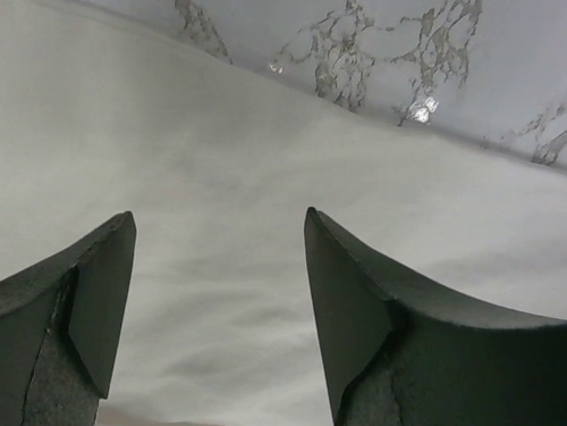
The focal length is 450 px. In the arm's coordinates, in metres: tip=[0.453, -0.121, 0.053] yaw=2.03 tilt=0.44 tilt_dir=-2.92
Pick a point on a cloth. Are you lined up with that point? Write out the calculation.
Cloth: pixel (58, 117)
Going straight down, the gripper lands at: (207, 174)
Gap right in the picture ≈ -0.056 m
Gap up in the picture ≈ 0.027 m
Picture right, in the arm's axes = (cos(yaw), sin(yaw)) = (cos(2.03), sin(2.03)) = (-0.443, 0.896)
Picture up, in the arm's axes = (-sin(yaw), cos(yaw)) = (-0.896, -0.443)
Move = gap right × picture right + gap up × picture up = -0.056 × (-0.443, 0.896) + 0.027 × (-0.896, -0.443) = (0.001, -0.062) m
Target = tip + move = (0.453, -0.121) + (0.001, -0.062) = (0.454, -0.183) m
Distance to move = √(0.001² + (-0.062)²) = 0.062 m
Lined up (within 0.02 m)? 0.062 ≥ 0.02, so no
